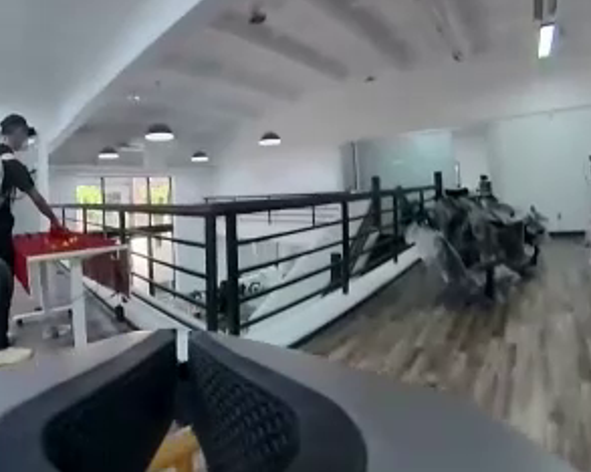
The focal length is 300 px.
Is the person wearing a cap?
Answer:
Yes, a dark cap
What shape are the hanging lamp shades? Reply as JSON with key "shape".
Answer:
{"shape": "dome"}
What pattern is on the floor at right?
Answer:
Wood-plank grain
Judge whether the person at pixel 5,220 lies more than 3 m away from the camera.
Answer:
Nope
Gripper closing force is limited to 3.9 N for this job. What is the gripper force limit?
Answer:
3.9 N
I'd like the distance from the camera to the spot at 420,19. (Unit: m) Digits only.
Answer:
4.02
